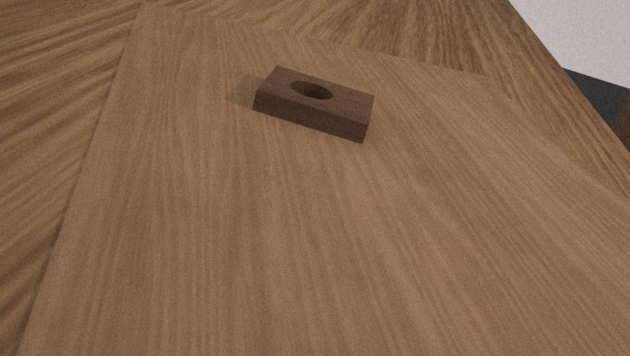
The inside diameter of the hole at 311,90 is 0.026 metres.
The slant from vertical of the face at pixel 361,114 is 90°.
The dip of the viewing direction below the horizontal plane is 27°.
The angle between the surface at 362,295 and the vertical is 90°.
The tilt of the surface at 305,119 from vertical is 0°.
